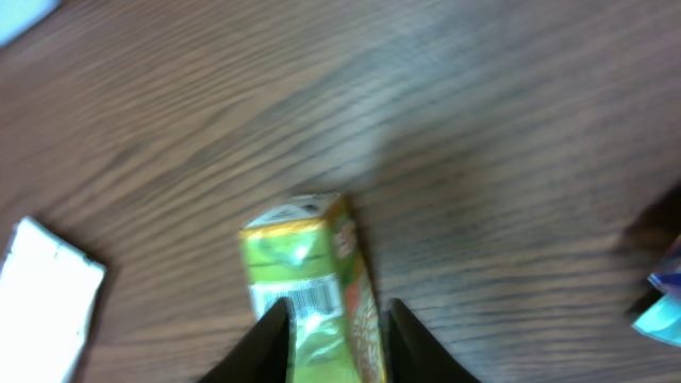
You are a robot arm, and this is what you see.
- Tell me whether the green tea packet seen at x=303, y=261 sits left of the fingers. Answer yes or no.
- Yes
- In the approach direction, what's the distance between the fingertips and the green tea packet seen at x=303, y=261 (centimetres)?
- Around 3.8 centimetres to go.
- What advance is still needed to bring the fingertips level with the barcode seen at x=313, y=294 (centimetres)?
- 3.3 centimetres or so.
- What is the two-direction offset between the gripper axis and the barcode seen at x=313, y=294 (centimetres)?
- Go 0.9 centimetres left and 2.1 centimetres down.
